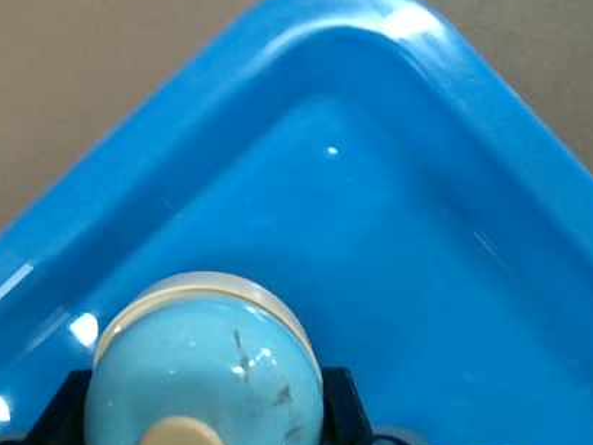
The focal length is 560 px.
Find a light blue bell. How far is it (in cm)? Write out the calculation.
Location: (206, 410)
Opposite edges: (86, 402), (322, 402)
Apparent size = 322 - 86 = 236 px
True size ≈ 5.5 cm
Depth = focal length × true size / apparent size = 560 × 5.5 / 236 = 13.1 cm
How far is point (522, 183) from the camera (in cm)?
14.0
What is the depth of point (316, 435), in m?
0.130
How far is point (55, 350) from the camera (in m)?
0.172
